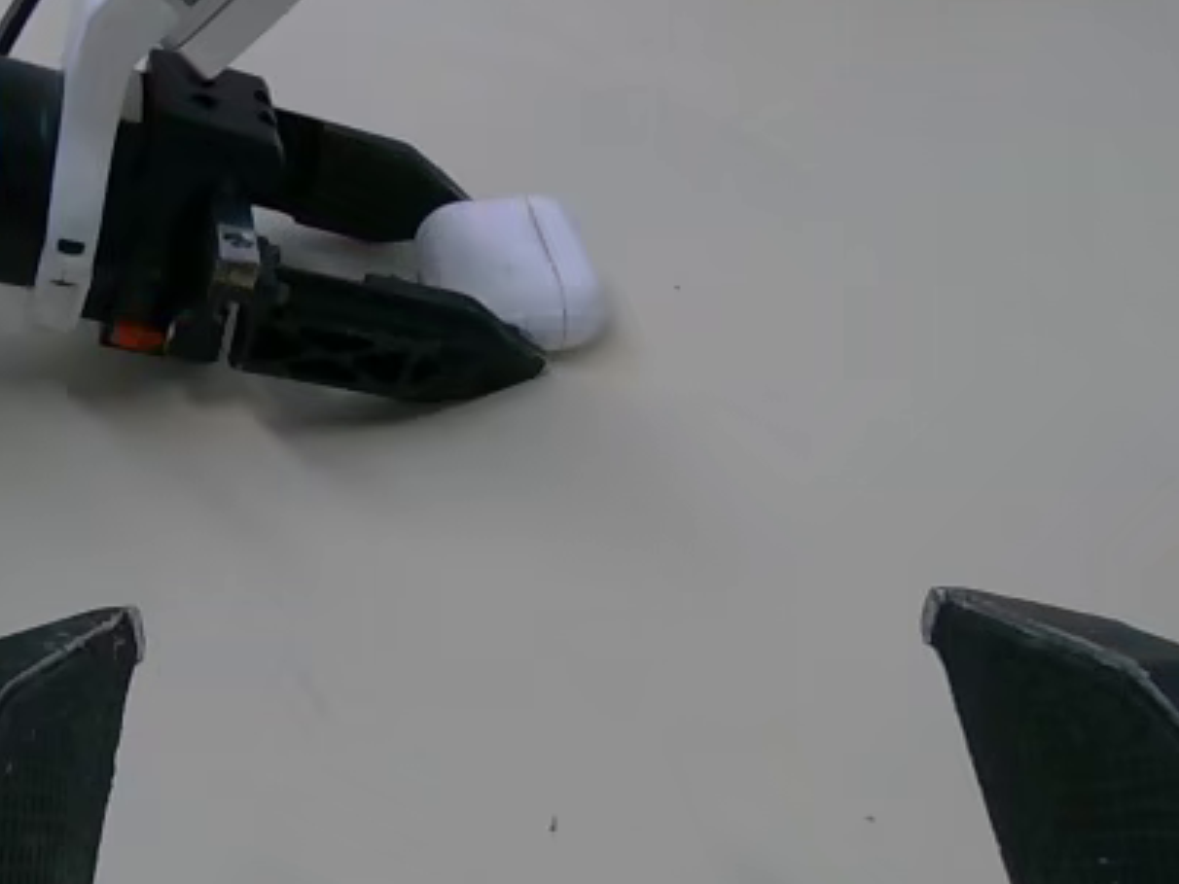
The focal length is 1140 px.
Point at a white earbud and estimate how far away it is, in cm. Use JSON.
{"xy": [509, 255], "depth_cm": 28.9}
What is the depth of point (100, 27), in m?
0.214
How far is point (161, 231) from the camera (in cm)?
24.6
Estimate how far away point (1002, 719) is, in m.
0.091
